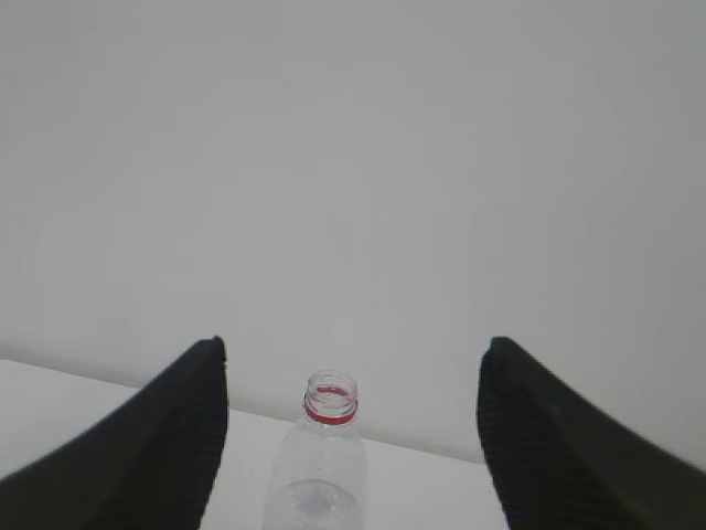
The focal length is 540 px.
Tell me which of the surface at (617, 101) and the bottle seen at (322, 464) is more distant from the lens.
surface at (617, 101)

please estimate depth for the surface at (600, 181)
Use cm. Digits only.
48

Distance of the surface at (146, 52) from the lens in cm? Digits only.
50

